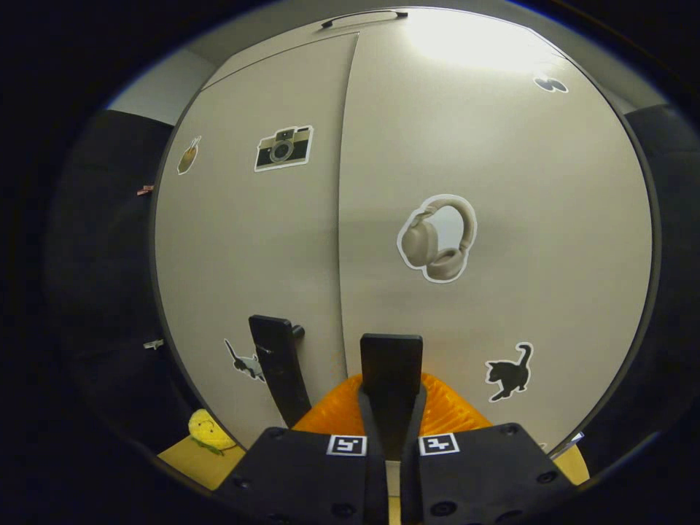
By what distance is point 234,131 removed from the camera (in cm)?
16.3

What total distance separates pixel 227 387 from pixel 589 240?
36.3 centimetres

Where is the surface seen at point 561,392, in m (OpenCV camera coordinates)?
(0.165, 0.123, 0.100)

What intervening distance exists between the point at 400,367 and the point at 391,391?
18 millimetres

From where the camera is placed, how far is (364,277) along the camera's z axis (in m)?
0.14

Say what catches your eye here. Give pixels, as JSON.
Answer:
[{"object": "yellow soft toy", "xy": [208, 432]}]

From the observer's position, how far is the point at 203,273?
18.3 cm

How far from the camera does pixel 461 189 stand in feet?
0.38

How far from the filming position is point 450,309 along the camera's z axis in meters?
0.12

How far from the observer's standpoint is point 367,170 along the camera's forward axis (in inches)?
5.08

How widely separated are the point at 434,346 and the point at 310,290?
0.09 meters

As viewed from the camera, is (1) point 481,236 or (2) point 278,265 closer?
(1) point 481,236

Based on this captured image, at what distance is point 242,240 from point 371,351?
0.13 meters

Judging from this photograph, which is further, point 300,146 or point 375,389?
point 300,146

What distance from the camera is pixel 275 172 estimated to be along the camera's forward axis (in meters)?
0.15

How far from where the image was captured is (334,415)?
0.08 metres

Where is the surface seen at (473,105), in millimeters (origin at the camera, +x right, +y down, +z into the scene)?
(74, -120, 104)
